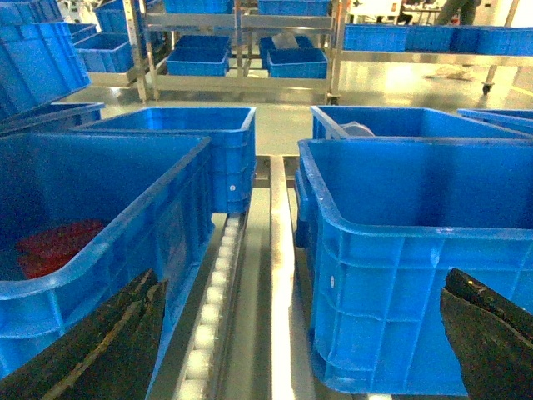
To center the blue box at (376, 306) on the tool axis, the gripper moves 7.1 cm right and 12.6 cm down.
To be level with the blue box at (376, 306), the gripper must still advance 10.8 cm.
